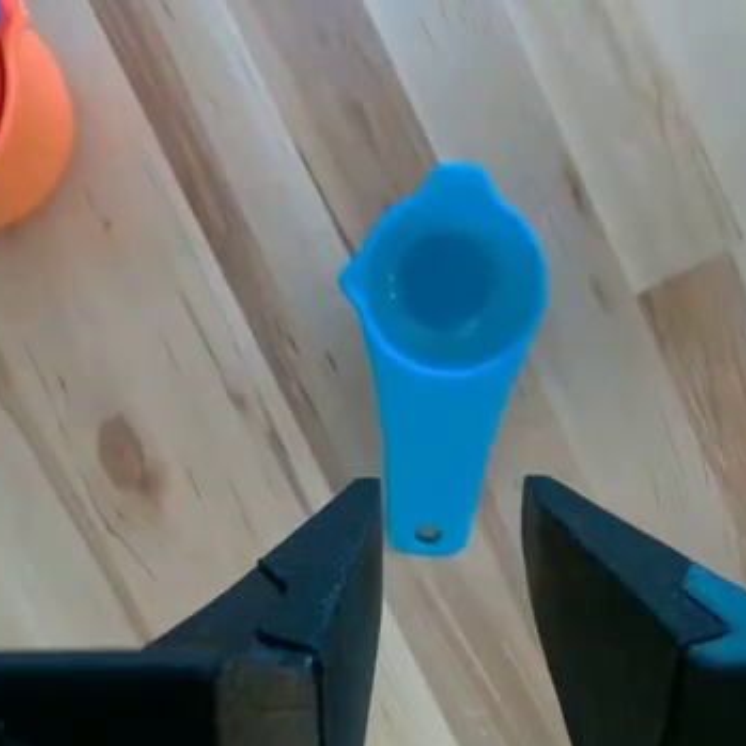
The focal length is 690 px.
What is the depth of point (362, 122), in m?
0.248
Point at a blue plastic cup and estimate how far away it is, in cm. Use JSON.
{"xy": [445, 278], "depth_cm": 23.7}
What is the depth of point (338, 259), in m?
0.253
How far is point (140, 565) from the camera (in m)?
0.266
